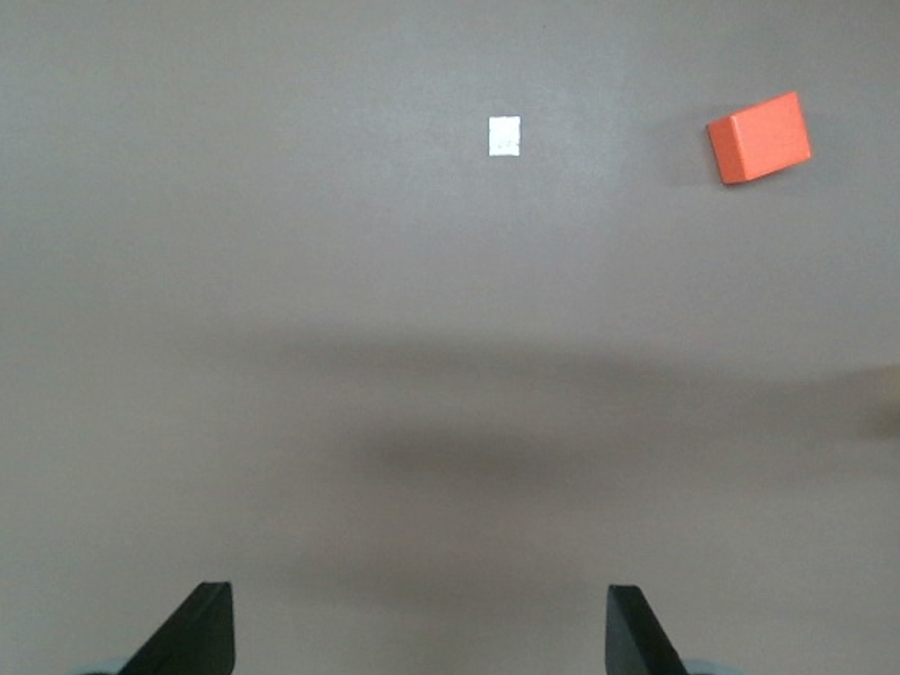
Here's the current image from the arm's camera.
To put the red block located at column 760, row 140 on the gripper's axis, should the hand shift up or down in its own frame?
Up
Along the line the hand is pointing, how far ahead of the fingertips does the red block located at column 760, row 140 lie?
Approx. 31.4 centimeters
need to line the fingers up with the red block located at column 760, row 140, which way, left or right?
Right
